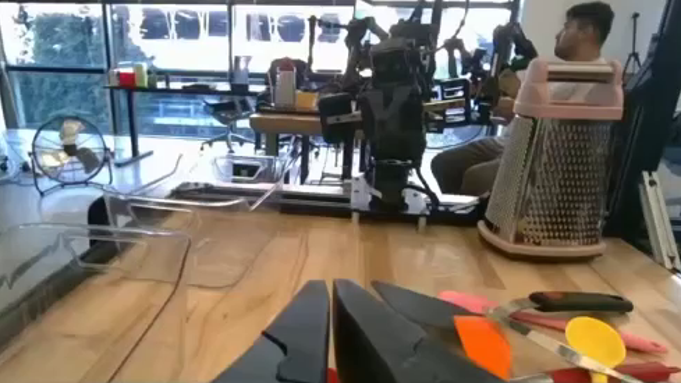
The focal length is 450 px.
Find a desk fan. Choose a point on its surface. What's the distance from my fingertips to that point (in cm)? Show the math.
Where the fingertips would meet: pixel (332, 301), depth ≈ 11.0 cm
Desk fan: pixel (71, 155), depth ≈ 397.5 cm
Forward = object depth - fingertip depth = 397.5 - 11.0 = 386.5 cm
Right of the fingertips ≈ -194.3 cm
Down from the fingertips ≈ -61.0 cm
Distance = √(forward² + right² + down²) = √(386.5² + (-194.3)² + (-61.0)²) = 436.9 cm
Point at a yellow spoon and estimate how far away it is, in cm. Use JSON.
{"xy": [591, 336], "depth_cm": 38.5}
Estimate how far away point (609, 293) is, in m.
0.530
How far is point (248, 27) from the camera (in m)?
4.143
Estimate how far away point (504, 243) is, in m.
0.621
